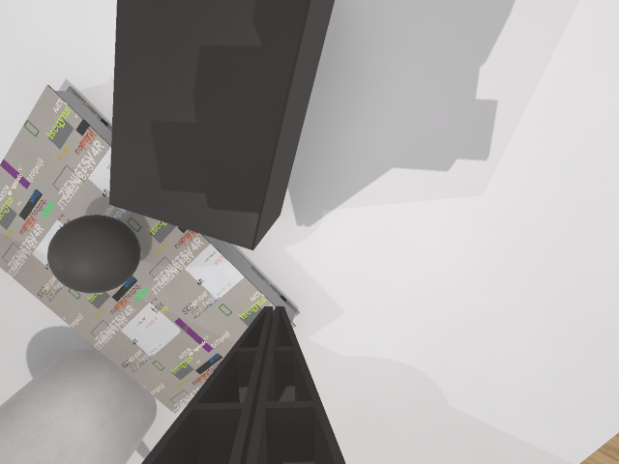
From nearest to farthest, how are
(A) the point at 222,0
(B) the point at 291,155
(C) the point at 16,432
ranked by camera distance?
(A) the point at 222,0, (B) the point at 291,155, (C) the point at 16,432

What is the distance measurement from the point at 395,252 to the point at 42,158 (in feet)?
0.645

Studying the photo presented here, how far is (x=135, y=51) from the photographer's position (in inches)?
4.58

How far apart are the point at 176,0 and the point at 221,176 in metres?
0.058

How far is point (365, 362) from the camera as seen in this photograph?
210 millimetres

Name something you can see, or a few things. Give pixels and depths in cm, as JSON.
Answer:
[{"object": "book", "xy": [170, 282], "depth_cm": 19.4}, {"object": "ball", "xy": [94, 253], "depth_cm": 15.2}, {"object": "box", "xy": [212, 109], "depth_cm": 11.9}]

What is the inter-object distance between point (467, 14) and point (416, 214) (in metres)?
0.089

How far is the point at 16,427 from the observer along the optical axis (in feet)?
0.605

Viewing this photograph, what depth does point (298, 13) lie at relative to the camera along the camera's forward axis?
105mm

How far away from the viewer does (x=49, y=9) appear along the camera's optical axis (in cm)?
16.4

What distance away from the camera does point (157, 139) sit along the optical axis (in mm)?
126

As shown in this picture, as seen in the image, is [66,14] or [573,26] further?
[66,14]

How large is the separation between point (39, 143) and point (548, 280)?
0.910 ft

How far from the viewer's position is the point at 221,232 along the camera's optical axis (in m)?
0.136

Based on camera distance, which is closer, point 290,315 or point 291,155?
point 291,155

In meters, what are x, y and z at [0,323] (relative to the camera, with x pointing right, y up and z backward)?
(-0.230, -0.068, -0.248)

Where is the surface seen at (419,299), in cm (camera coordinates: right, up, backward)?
(6.3, -3.8, -18.9)

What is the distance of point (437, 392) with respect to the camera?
21.0cm
